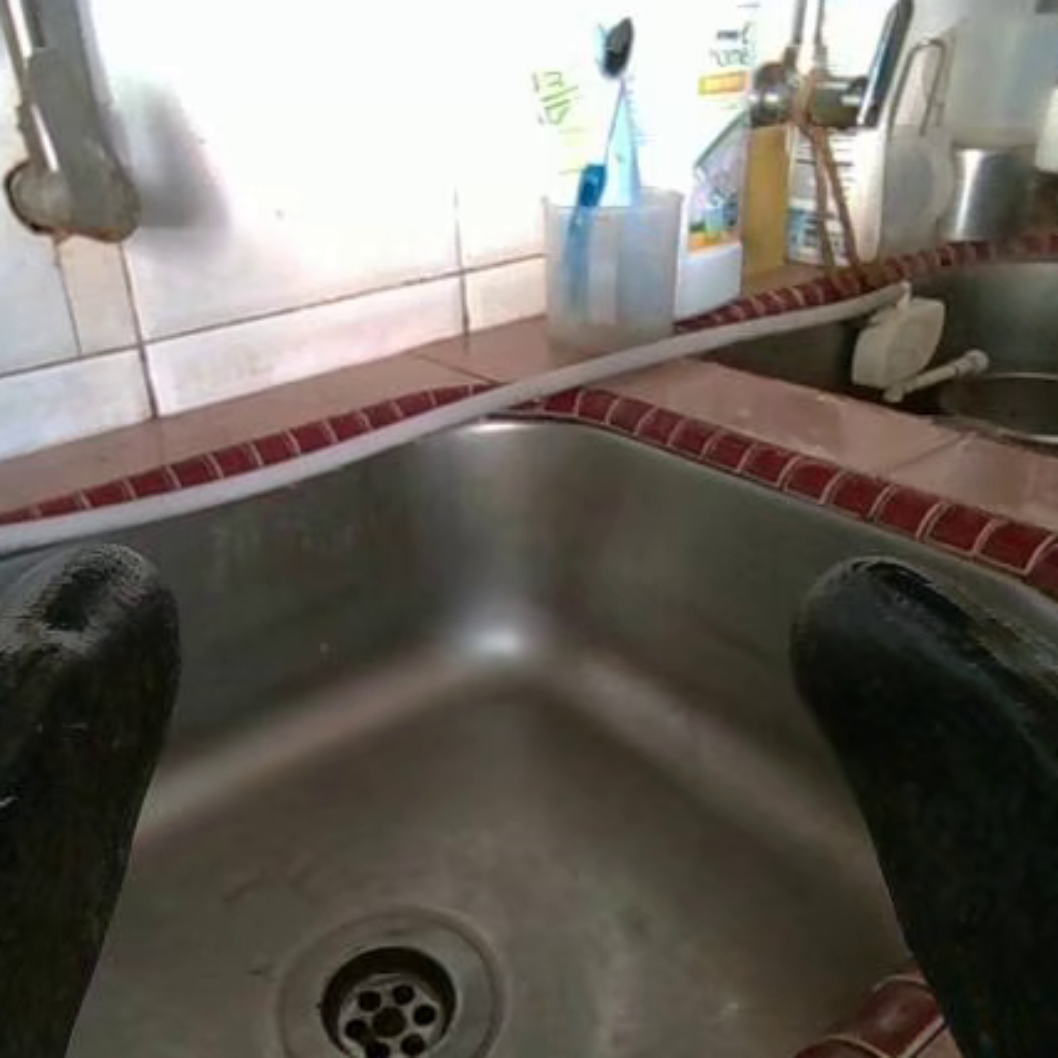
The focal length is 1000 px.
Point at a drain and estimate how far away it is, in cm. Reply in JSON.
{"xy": [388, 1002], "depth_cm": 38.4}
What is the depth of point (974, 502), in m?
0.357
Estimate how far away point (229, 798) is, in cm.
46.3
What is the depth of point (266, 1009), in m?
0.380
